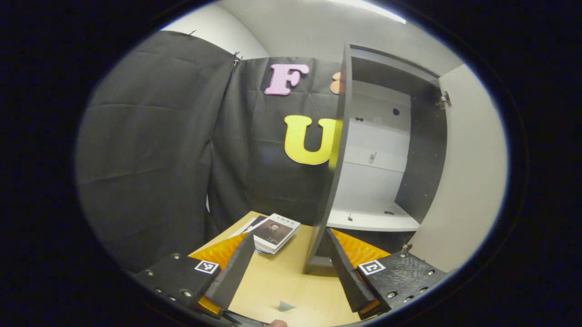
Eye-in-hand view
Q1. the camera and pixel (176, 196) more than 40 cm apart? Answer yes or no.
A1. Yes.

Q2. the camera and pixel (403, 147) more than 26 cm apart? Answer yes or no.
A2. Yes.

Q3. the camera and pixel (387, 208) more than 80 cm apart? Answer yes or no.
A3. No.

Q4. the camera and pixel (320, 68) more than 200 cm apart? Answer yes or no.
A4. No.

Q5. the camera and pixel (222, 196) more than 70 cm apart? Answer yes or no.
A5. Yes.

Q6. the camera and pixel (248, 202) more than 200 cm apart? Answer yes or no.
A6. No.

